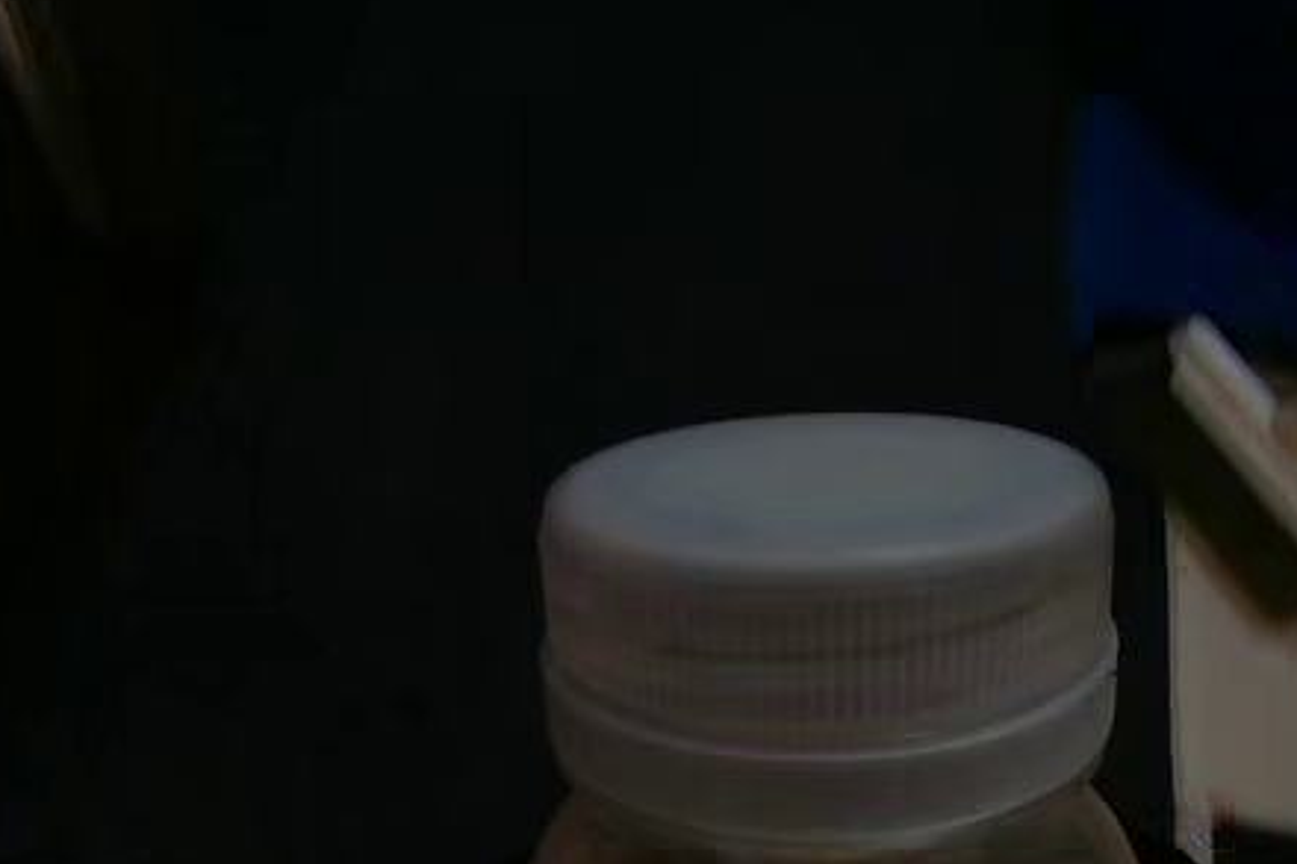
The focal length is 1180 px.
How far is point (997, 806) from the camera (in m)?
0.063
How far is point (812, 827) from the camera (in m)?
0.061
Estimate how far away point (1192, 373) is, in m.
0.447
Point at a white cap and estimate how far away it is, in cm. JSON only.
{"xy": [829, 626], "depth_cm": 5.9}
